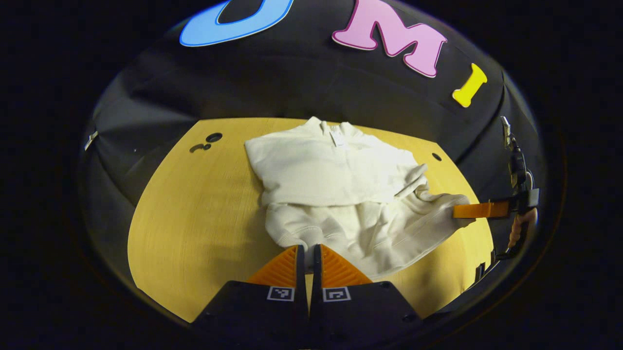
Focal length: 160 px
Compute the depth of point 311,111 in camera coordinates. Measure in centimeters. ~45 cm
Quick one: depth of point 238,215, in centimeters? ~25 cm
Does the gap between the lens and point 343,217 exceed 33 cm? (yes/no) No
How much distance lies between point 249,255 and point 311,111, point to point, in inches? ~18 in
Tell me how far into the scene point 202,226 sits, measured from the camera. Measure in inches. ~9 in
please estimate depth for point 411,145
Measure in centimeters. ~49 cm
